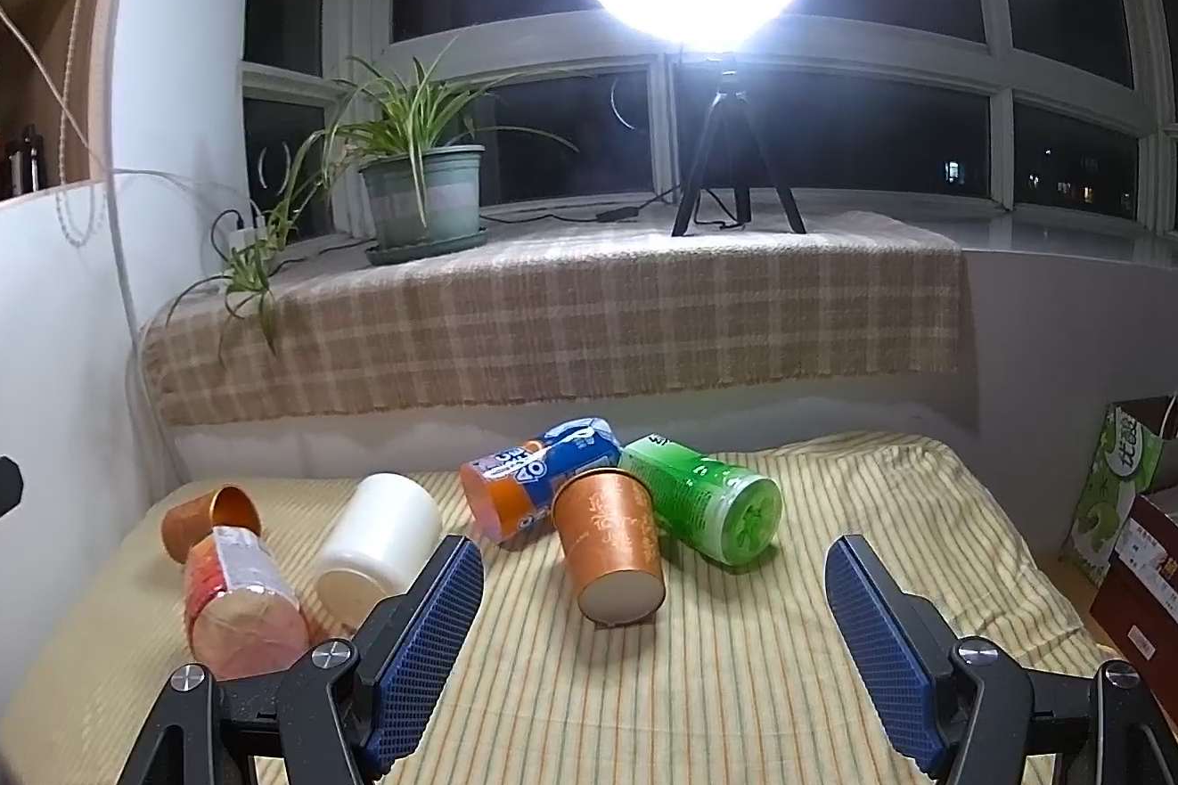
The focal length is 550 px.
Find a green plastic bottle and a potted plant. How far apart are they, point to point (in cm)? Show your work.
Green plastic bottle: at (717, 506), depth ≈ 33.9 cm
Potted plant: at (421, 160), depth ≈ 44.9 cm
Difference in the image plane ≈ 39.0 cm
Depth difference = 44.9 − 33.9 = 11.0 cm
Total distance = √(difference in the image plane² + depth difference²) = √(39.0² + 11.0²) = 40.5 cm
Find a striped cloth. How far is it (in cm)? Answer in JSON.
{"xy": [692, 784], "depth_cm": 21.3}
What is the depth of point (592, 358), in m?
0.48
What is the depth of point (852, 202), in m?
1.17
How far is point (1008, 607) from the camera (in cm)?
28.4
